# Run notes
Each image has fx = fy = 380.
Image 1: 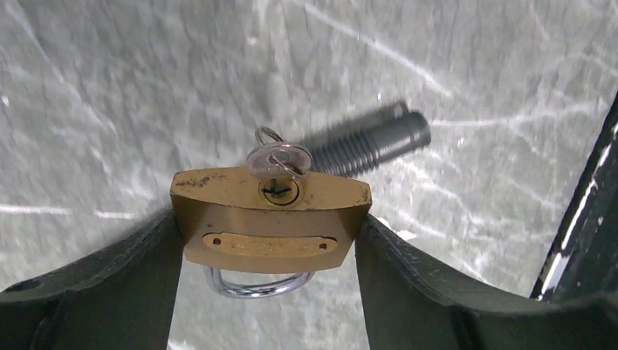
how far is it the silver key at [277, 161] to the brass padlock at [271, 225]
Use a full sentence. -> As the crow flies, the silver key at [277, 161] to the brass padlock at [271, 225] is 22 mm.
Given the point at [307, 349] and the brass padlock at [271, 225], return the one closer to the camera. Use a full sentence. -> Comparing how far the point at [307, 349] and the brass padlock at [271, 225] are from the camera, the nearer is the brass padlock at [271, 225].
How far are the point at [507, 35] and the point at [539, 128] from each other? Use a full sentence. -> The estimated distance from the point at [539, 128] to the point at [507, 35] is 65 mm.
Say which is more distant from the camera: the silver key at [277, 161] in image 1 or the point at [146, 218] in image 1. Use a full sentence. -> Measured from the camera, the farther of the silver key at [277, 161] in image 1 and the point at [146, 218] in image 1 is the point at [146, 218] in image 1.
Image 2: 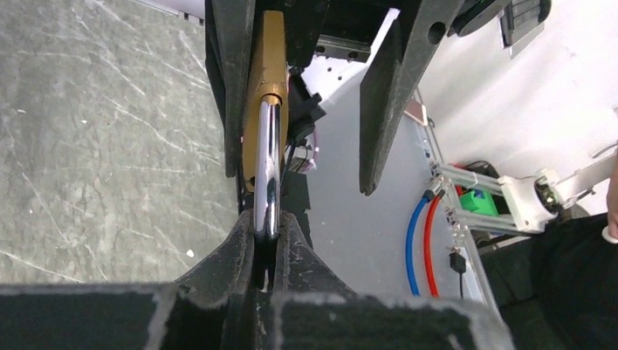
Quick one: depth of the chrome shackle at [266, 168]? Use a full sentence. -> Looking through the camera, the chrome shackle at [266, 168] is about 123 mm away.
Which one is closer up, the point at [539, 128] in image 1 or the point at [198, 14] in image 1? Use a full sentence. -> Comparing the point at [539, 128] in image 1 with the point at [198, 14] in image 1, the nearer to the camera is the point at [198, 14] in image 1.
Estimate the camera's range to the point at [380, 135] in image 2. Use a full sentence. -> The point at [380, 135] in image 2 sits 179 mm from the camera.
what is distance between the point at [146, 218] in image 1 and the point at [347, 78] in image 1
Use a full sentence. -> The direct distance between the point at [146, 218] in image 1 and the point at [347, 78] in image 1 works out to 154 mm.
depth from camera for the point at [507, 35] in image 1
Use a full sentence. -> Seen from the camera, the point at [507, 35] in image 1 lies at a depth of 220 mm.
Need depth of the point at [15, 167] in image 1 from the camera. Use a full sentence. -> The distance from the camera to the point at [15, 167] in image 1 comes out to 218 mm.
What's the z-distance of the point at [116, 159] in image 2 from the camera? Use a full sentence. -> The point at [116, 159] in image 2 lies at roughly 471 mm from the camera.
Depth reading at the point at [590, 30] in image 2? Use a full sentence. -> The camera is separated from the point at [590, 30] in image 2 by 1358 mm.
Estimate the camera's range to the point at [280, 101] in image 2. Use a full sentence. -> The point at [280, 101] in image 2 has a depth from the camera of 140 mm.
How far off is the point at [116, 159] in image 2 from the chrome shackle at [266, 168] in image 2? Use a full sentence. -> The distance from the chrome shackle at [266, 168] in image 2 to the point at [116, 159] in image 2 is 420 mm.
